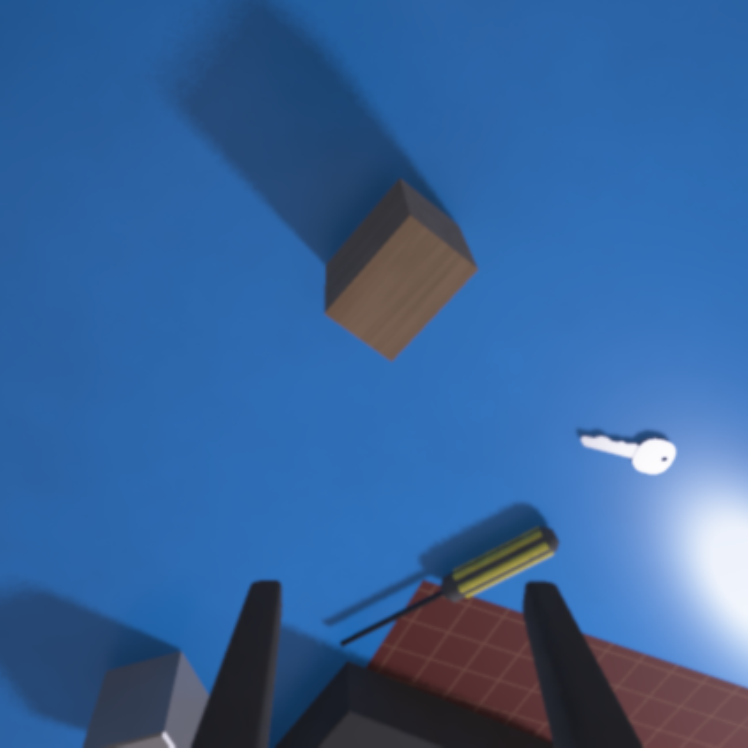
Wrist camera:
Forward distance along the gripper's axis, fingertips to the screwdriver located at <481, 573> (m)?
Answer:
0.188 m more.
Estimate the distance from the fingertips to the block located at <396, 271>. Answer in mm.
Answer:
Close to 147 mm.
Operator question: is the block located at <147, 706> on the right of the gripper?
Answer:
No
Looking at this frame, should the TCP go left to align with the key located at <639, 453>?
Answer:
No
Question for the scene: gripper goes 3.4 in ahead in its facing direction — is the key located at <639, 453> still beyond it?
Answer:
Yes
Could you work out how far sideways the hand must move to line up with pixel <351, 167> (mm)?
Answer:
Should be 11 mm left.
